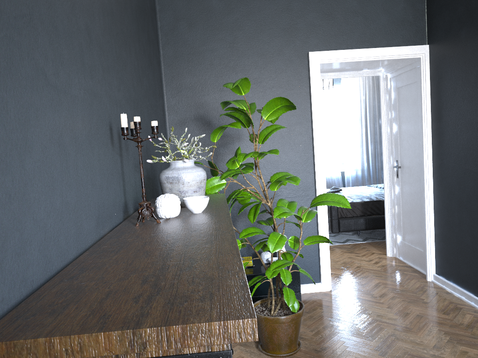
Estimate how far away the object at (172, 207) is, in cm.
179.9
